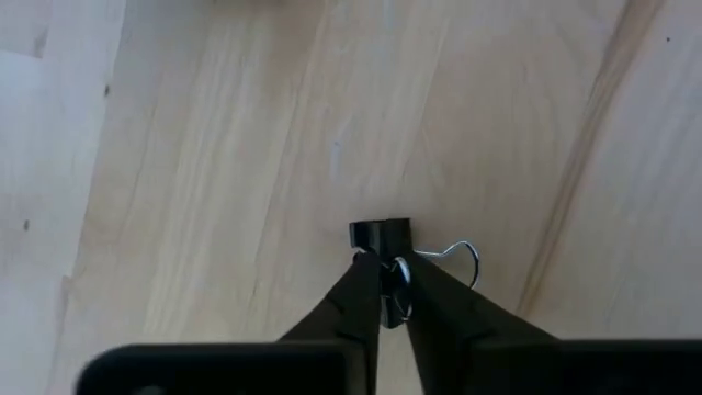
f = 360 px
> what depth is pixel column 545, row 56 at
10.6 cm
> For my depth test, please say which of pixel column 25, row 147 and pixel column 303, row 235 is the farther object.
Pixel column 25, row 147
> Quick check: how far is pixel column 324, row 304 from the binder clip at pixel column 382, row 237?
4.6 cm
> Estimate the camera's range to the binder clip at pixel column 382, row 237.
11.4 cm
